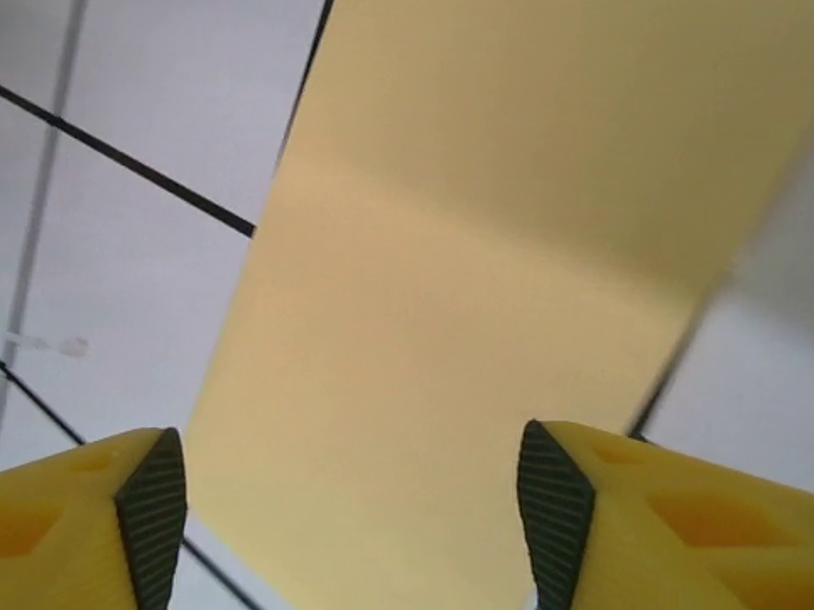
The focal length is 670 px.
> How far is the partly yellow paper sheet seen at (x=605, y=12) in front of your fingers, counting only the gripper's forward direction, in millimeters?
65 millimeters from the fingertips.
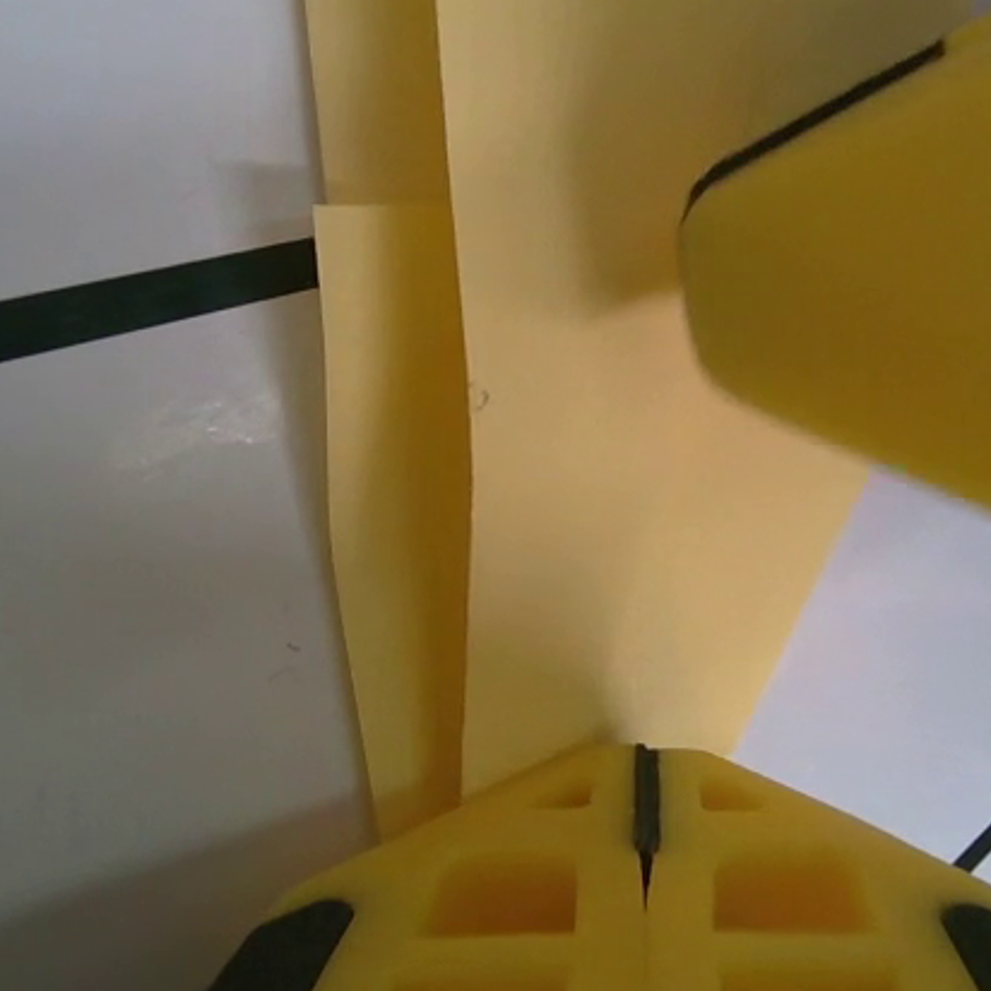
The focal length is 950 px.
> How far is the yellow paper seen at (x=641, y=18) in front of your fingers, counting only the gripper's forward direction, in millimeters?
37 millimeters from the fingertips.
